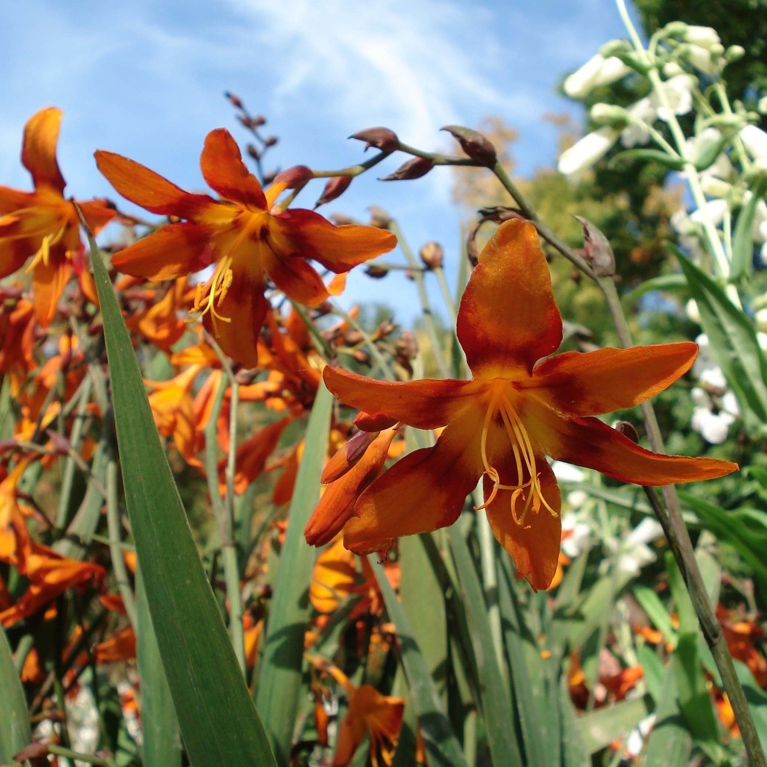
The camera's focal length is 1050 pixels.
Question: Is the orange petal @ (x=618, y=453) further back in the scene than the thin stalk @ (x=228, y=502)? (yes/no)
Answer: no

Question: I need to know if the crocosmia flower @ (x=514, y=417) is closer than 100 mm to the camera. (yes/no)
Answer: no

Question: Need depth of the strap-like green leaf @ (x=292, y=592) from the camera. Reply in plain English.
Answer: The camera is 242 mm from the strap-like green leaf @ (x=292, y=592).

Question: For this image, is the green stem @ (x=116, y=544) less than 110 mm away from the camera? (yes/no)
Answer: no

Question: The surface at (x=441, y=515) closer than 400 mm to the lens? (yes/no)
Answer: yes

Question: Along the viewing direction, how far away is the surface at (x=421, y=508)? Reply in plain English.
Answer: Close to 196 mm.

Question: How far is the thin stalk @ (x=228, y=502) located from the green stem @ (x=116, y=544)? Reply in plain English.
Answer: They're about 34 mm apart.

